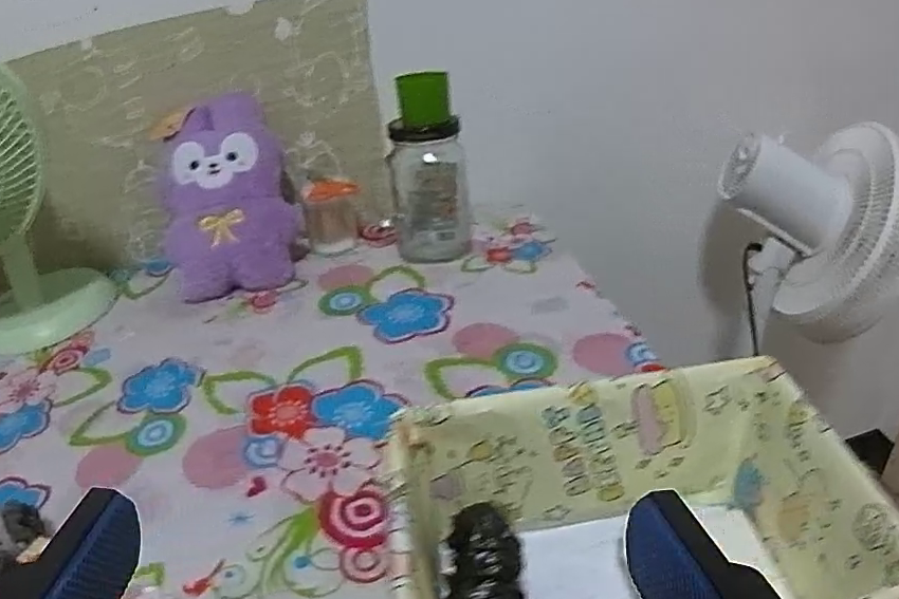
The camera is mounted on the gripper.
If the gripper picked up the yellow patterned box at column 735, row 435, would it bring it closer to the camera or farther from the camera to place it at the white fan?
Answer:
Farther
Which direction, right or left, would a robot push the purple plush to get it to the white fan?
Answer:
Right
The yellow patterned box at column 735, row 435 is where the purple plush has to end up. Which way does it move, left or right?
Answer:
Right
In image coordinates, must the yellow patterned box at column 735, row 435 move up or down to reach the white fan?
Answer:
Up
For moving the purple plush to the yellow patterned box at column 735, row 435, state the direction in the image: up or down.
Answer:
Down
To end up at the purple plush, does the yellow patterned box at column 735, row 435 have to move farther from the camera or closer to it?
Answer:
Farther
